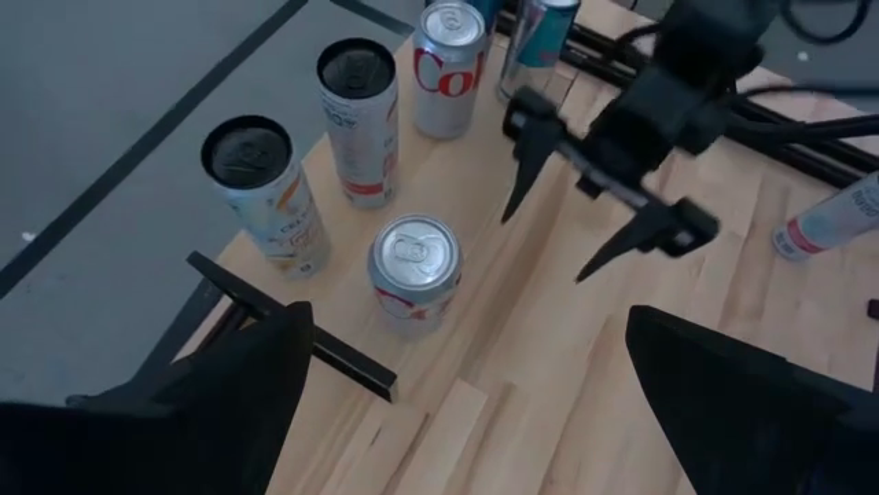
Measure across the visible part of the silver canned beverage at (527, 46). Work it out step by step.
True size ≈ 5.0 cm
Edge pixels: (510, 42), (559, 55)
Apparent size = √((559 - 510)² + (55 - 42)²) = 51 px
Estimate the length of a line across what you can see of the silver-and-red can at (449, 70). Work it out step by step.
True size ≈ 6.2 cm
Edge pixels: (414, 70), (482, 70)
Apparent size = 482 - 414 = 68 px
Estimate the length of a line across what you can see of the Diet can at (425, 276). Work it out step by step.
True size ≈ 5.8 cm
Edge pixels: (370, 276), (459, 276)
Apparent size = 459 - 370 = 89 px
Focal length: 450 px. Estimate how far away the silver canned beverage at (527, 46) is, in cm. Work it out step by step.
Distance from the camera = focal length · true size / apparent size = 450 · 5.0 / 51 = 44.1 cm
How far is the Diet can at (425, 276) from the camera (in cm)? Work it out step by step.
Distance from the camera = focal length · true size / apparent size = 450 · 5.8 / 89 = 29.3 cm
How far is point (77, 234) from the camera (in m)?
1.418
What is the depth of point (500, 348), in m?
0.542
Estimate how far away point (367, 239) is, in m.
0.422
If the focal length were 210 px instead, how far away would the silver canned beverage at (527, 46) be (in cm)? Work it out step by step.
Distance from the camera = focal length · true size / apparent size = 210 · 5.0 / 51 = 20.6 cm
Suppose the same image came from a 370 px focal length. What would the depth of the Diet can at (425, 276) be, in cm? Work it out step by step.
Distance from the camera = focal length · true size / apparent size = 370 · 5.8 / 89 = 24.1 cm
